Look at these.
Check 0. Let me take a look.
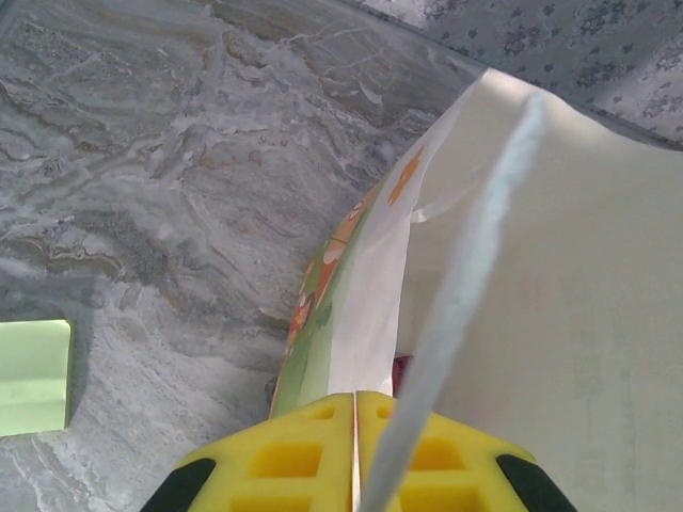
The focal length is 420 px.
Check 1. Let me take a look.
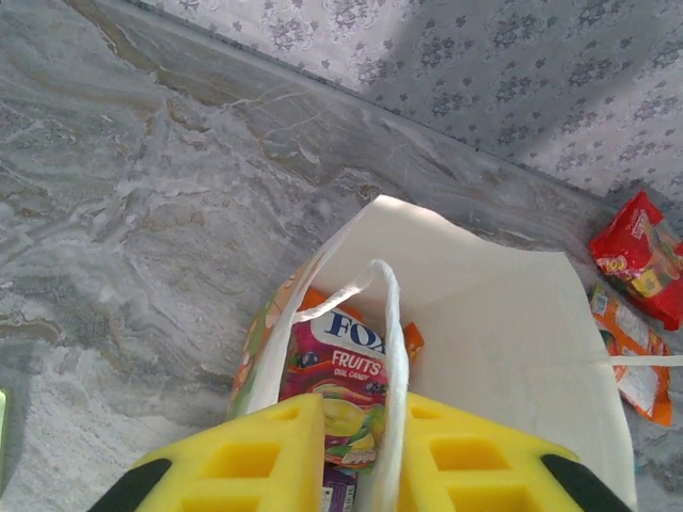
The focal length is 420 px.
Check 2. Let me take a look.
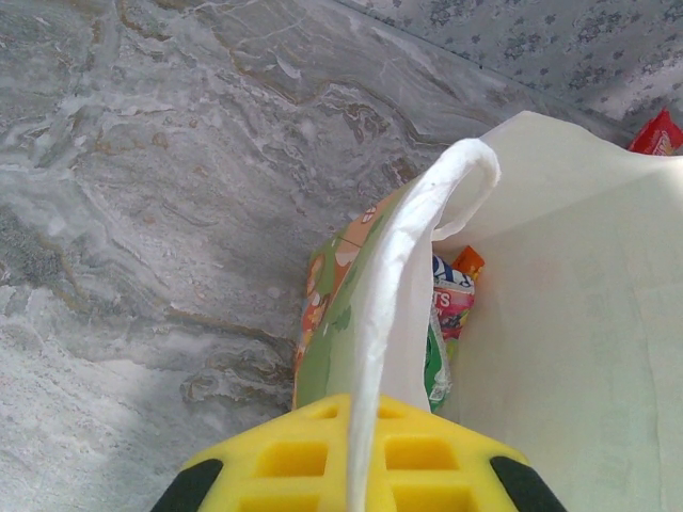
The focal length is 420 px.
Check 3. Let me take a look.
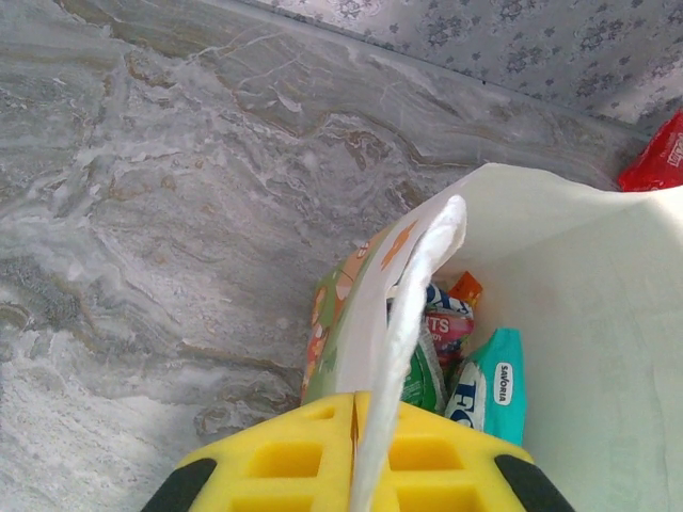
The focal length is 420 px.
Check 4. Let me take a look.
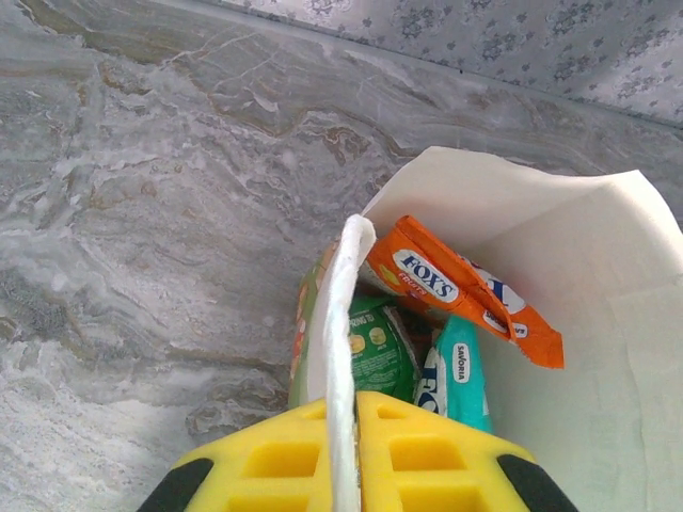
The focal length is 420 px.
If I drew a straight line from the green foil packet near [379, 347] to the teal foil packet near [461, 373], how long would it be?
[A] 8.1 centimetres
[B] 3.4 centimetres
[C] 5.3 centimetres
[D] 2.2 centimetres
C
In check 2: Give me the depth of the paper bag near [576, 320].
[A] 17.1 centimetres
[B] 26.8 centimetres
B
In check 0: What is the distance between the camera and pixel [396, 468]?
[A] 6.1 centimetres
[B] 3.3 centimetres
A
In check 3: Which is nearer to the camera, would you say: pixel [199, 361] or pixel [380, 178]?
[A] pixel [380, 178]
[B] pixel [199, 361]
B
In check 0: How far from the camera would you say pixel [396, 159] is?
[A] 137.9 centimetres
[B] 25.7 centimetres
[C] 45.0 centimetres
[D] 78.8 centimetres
C
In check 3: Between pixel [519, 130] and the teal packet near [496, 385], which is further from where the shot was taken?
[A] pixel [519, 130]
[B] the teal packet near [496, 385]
A
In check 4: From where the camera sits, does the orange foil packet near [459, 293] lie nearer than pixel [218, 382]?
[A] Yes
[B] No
A
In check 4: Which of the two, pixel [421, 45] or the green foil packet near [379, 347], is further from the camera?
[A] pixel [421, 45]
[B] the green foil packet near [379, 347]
A
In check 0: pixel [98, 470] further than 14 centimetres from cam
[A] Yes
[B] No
A
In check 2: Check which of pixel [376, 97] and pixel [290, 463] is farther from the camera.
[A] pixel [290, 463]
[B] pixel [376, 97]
B
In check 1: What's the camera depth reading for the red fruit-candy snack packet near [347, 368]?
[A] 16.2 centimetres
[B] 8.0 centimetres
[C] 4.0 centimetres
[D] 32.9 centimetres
D
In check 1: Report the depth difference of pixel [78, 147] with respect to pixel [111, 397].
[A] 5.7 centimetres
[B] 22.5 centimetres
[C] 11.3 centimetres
A
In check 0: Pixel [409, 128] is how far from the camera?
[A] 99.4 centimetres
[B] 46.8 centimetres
B
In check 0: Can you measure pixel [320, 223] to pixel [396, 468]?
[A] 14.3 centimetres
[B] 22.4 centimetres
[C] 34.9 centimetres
C
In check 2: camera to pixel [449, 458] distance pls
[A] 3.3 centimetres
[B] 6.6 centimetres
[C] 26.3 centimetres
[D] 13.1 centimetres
B
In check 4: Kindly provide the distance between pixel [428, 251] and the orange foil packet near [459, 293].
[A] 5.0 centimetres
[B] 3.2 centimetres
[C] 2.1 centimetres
B
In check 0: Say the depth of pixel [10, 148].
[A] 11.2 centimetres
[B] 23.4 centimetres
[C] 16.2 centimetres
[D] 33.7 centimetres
D
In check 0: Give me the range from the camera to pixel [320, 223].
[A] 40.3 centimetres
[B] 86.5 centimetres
A
